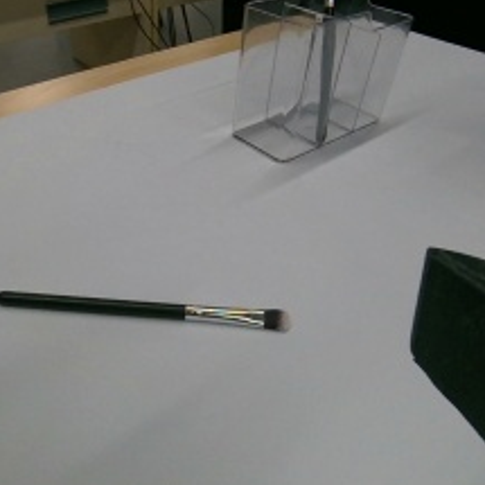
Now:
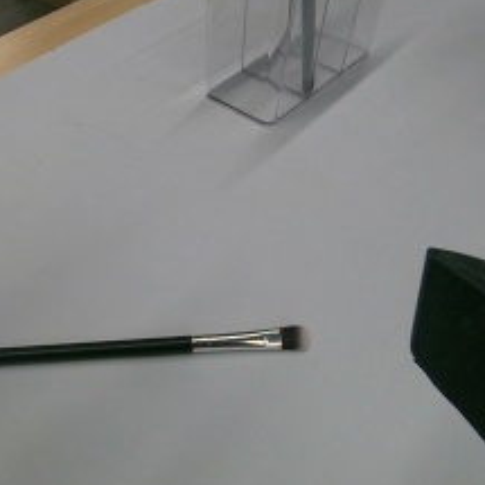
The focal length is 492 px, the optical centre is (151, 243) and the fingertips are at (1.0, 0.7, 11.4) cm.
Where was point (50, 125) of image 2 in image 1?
[91, 141]
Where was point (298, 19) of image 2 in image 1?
[317, 88]
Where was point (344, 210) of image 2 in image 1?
[338, 232]
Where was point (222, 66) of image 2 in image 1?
[248, 115]
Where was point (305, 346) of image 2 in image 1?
[286, 327]
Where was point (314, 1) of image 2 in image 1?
[331, 78]
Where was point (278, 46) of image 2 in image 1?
[295, 106]
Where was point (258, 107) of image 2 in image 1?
[275, 148]
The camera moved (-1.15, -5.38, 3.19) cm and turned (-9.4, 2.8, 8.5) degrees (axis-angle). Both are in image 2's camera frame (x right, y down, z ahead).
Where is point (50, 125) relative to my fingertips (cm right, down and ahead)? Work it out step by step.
In image 1: (91, 141)
Lens distortion: small
With the camera's turn undone = (91, 141) rotated by (9.4, -2.8, -8.5) degrees = (41, 65)
Parallax in y = 65 - 125 = -60 px
Pixels from centre = 65 - 243 = -178 px
Depth = (focal length * move down - pixels from centre * move ahead) / parallax = (492 * (-5.38) - (-178) * 3.19) / (-60) = (-2646.96 - (-567.82)) / (-60) = -2079.14 / (-60) = 34.7 cm
Right of the camera = (x - centre x) * depth / focal length = (50 - 151) * 34.7 / 492 = -7.1 cm
Down from the camera = (y - centre y) * depth / focal length = (125 - 243) * 34.7 / 492 = -8.3 cm
From the fingertips = (right, down, depth) - fingertips = (-7.1, -8.3, 34.7) - (1.0, 0.7, 11.4) = (-8.1, -9.0, 23.3) cm
Between the fingers? no
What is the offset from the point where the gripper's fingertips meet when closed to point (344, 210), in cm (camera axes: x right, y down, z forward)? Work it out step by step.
In image 1: (338, 232)
Lens distortion: small
With the camera's turn undone = (338, 232) rotated by (9.4, -2.8, -8.5) degrees = (305, 125)
Parallax in y = 125 - 210 = -85 px
Pixels from centre = 125 - 243 = -118 px
Depth = (focal length * move down - pixels from centre * move ahead) / parallax = (492 * (-5.38) - (-118) * 3.19) / (-85) = (-2646.96 - (-376.42)) / (-85) = -2270.54 / (-85) = 26.7 cm
Right of the camera = (x - centre x) * depth / focal length = (344 - 151) * 26.7 / 492 = 10.5 cm
Down from the camera = (y - centre y) * depth / focal length = (210 - 243) * 26.7 / 492 = -1.8 cm
From the fingertips = (right, down, depth) - fingertips = (10.5, -1.8, 26.7) - (1.0, 0.7, 11.4) = (9.5, -2.5, 15.3) cm
Between the fingers? no
